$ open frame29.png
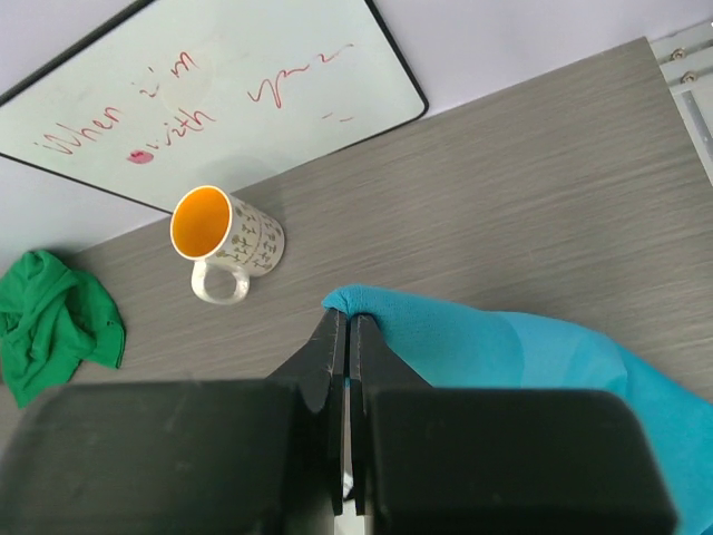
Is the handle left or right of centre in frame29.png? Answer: Left
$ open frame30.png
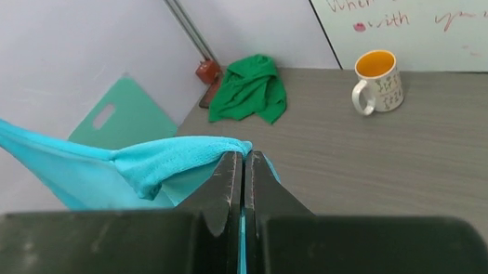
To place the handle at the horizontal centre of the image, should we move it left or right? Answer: Left
